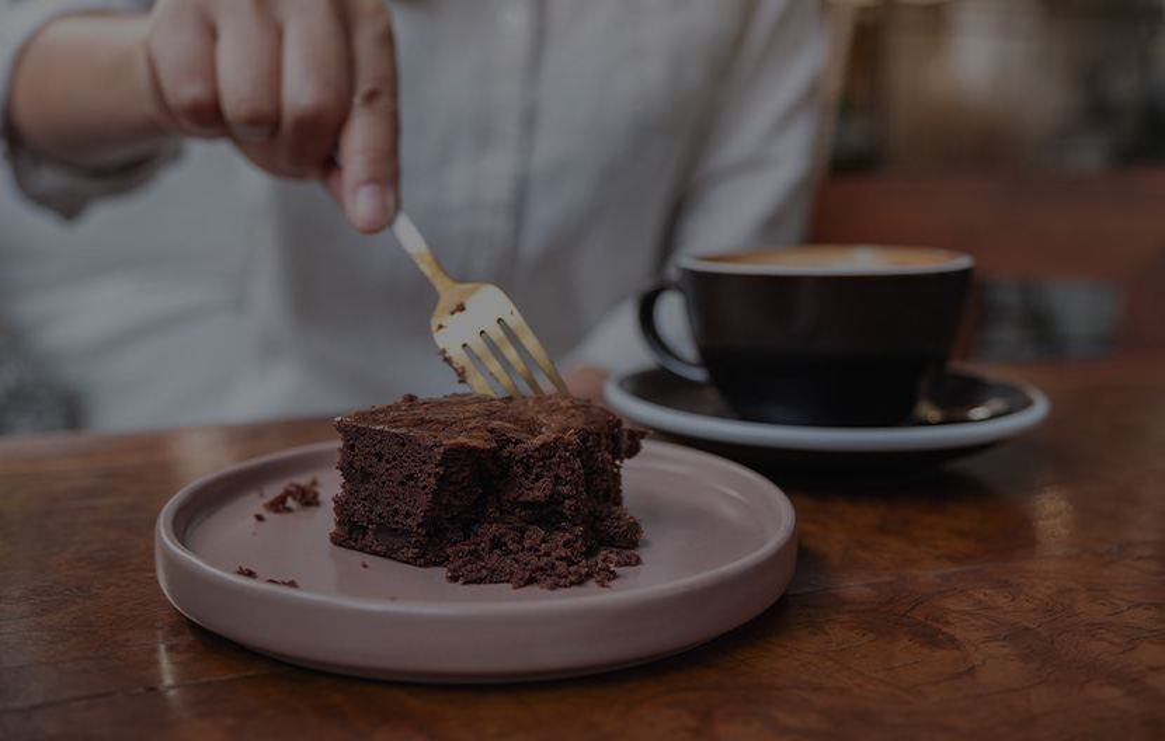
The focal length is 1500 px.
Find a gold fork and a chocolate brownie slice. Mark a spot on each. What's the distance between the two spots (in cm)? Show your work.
Gold fork: pixel (477, 324), depth ≈ 49.6 cm
Chocolate brownie slice: pixel (489, 487), depth ≈ 43.0 cm
Gap in the image plane ≈ 4.9 cm
Depth gap = 49.6 - 43.0 = 6.6 cm
Straight-line distance = sqrt(gap in the image plane^2 + depth gap^2) = sqrt(4.9^2 + 6.6^2) = 8.2 cm
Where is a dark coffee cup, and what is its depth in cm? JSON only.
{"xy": [819, 329], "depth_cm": 50.3}
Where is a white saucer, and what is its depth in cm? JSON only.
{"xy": [814, 444], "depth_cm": 48.4}
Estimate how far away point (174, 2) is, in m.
0.565
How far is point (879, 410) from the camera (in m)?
0.521
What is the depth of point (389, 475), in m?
0.426
